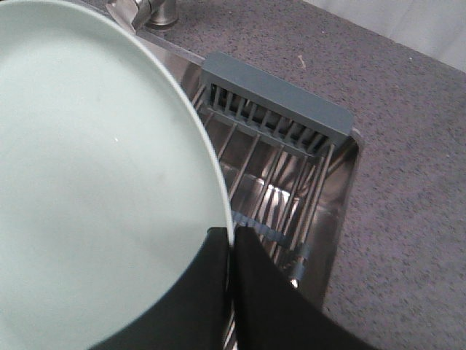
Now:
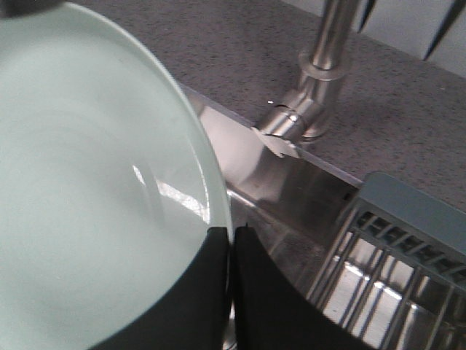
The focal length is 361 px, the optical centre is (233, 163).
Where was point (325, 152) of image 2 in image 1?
[174, 38]
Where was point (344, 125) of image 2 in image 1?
[189, 20]
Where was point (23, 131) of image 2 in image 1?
out of view
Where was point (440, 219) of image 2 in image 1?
[260, 81]
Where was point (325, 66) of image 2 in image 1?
out of view
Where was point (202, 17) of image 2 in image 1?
out of view
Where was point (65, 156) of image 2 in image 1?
out of view
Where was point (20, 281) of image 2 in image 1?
out of view
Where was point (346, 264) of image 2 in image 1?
hidden
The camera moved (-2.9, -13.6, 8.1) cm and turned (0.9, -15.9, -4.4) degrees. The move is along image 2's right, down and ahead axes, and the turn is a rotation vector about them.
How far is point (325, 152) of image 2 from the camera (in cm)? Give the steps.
Same point in image 1: (174, 38)
Lens distortion: small
Corrected for the turn = (174, 38) rotated by (-0.9, 15.9, 4.4) degrees = (284, 44)
Shift in y = 44 − 152 = -108 px
Pixels from centre = 44 − 163 = -119 px
Depth = (focal length × move down − pixels from centre × move ahead) ÷ shift = (361 × (-13.6) − (-119) × 8.1) ÷ (-108) = (-4909.6 − (-963.9)) ÷ (-108) = -3945.7 ÷ (-108) = 36.5 cm
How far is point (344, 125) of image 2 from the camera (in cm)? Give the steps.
Same point in image 1: (189, 20)
Lens distortion: small
Corrected for the turn = (189, 20) rotated by (-0.9, 15.9, 4.4) degrees = (301, 26)
Shift in y = 26 − 125 = -99 px
Pixels from centre = 26 − 163 = -137 px
Depth = (focal length × move down − pixels from centre × move ahead) ÷ shift = (361 × (-13.6) − (-137) × 8.1) ÷ (-99) = (-4909.6 − (-1109.7)) ÷ (-99) = -3799.9 ÷ (-99) = 38.4 cm
